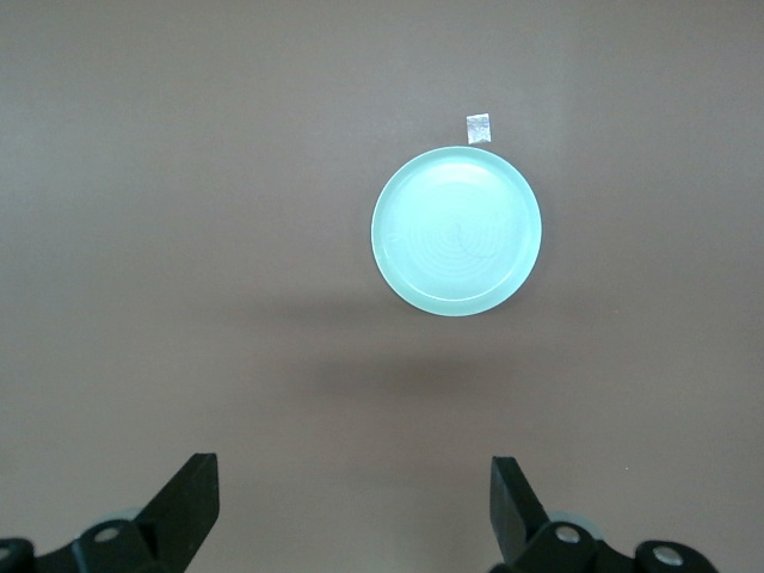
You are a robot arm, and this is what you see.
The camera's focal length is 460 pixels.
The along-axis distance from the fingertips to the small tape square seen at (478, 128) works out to 13.8 inches.
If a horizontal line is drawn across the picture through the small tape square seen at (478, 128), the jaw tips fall below it.
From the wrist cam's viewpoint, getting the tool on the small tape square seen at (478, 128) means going up.
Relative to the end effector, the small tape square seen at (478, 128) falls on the right.
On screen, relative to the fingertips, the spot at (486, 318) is higher.
